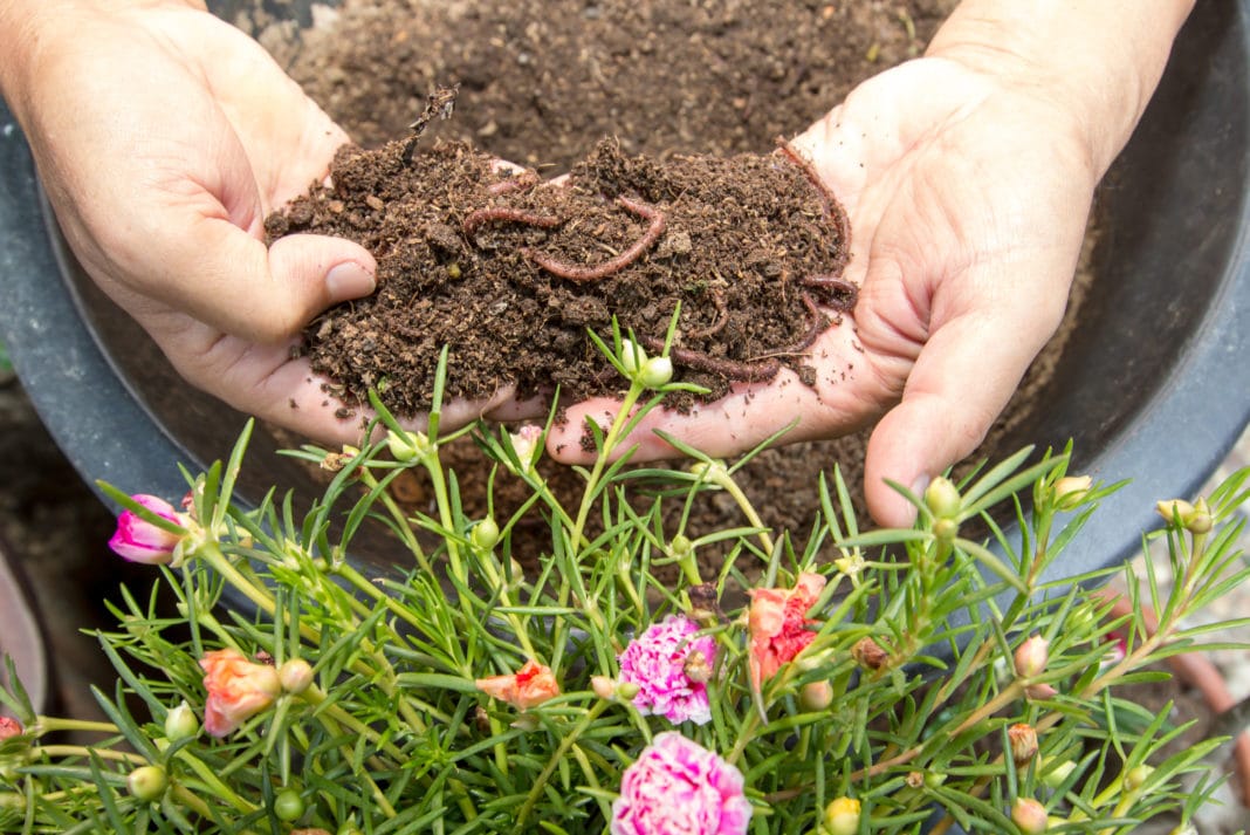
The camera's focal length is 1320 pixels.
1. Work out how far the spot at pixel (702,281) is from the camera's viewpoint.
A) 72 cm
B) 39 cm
B
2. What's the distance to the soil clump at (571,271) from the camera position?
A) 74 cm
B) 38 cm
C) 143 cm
B
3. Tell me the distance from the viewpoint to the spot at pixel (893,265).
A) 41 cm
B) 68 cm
A
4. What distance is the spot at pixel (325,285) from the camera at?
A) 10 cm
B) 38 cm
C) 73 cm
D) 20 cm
B
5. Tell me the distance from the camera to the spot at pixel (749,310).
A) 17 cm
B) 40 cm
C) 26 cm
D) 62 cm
B
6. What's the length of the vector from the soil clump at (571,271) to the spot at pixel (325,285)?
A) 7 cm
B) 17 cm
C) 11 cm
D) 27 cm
A
